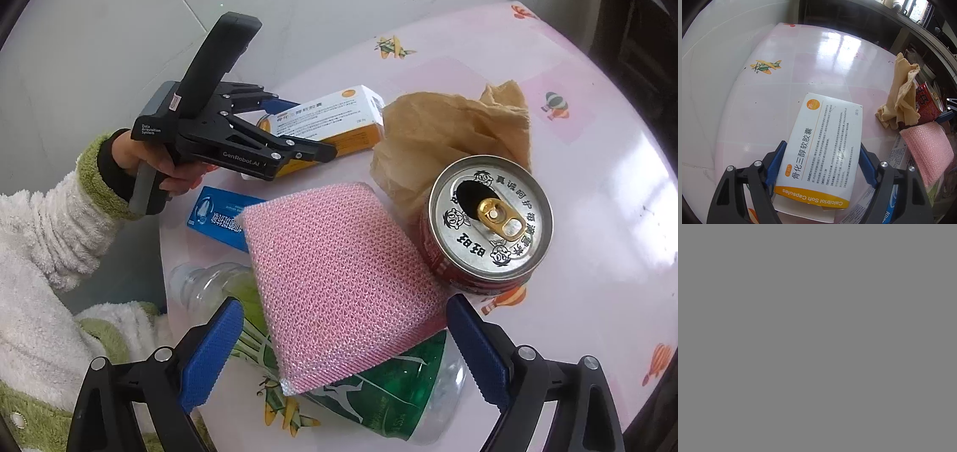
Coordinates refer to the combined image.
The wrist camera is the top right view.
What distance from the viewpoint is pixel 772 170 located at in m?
0.071

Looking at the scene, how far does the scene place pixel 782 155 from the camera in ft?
0.301

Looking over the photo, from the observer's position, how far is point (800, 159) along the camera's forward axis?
88 mm

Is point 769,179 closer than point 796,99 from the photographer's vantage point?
Yes

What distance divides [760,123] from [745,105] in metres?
0.046

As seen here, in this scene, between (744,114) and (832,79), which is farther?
(832,79)

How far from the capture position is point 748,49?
8.14 inches

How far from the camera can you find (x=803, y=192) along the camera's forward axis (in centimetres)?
7.1

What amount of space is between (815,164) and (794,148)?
24 millimetres

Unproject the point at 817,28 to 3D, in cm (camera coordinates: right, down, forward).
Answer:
(-1.0, -35.4, 31.8)

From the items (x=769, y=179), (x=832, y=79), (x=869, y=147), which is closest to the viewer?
(x=769, y=179)

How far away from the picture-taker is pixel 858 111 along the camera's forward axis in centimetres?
11.6

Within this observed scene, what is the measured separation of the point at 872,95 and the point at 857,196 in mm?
177

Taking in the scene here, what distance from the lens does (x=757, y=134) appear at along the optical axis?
12.3cm

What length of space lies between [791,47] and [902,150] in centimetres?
31.1

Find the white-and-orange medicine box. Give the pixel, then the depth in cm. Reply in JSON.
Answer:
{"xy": [824, 146], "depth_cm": 9.4}

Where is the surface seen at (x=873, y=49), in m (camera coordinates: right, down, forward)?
(0.210, -0.259, 0.308)

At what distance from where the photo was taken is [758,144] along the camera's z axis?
118mm
